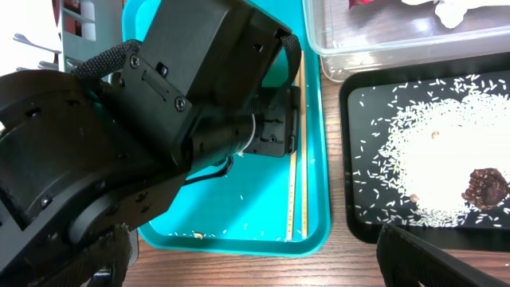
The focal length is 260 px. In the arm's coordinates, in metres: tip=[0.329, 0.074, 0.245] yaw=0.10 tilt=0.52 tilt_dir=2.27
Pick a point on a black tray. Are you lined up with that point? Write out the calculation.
Black tray: pixel (480, 237)
Where the gripper would land: (313, 168)
Error right in the image: about 0.173 m
Error up in the image: about -0.066 m
Image right, in the arm's axes = (cos(yaw), sin(yaw)) = (cos(0.10), sin(0.10)) = (0.995, 0.100)
Image up, in the arm's axes = (-sin(yaw), cos(yaw)) = (-0.100, 0.995)
Move = error right * image right + error up * image up = 0.173 * (0.995, 0.100) + (-0.066) * (-0.100, 0.995) = (0.179, -0.048) m
Target = tip + move = (0.329, 0.074) + (0.179, -0.048) = (0.508, 0.026) m
Distance to move = sqrt(0.179^2 + (-0.048)^2) = 0.185 m
Lined up (within 0.02 m)? 0.185 >= 0.02, so no
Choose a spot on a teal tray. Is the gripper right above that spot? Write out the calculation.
Teal tray: pixel (241, 224)
Where the gripper would land: (313, 168)
Error right in the image: about -0.099 m
Error up in the image: about -0.082 m
Image right, in the arm's axes = (cos(yaw), sin(yaw)) = (cos(0.10), sin(0.10)) = (0.995, 0.100)
Image up, in the arm's axes = (-sin(yaw), cos(yaw)) = (-0.100, 0.995)
Move = error right * image right + error up * image up = -0.099 * (0.995, 0.100) + (-0.082) * (-0.100, 0.995) = (-0.090, -0.091) m
Target = tip + move = (0.329, 0.074) + (-0.090, -0.091) = (0.239, -0.017) m
Distance to move = sqrt((-0.090)^2 + (-0.091)^2) = 0.128 m
Lined up (within 0.02 m)? 0.128 >= 0.02, so no
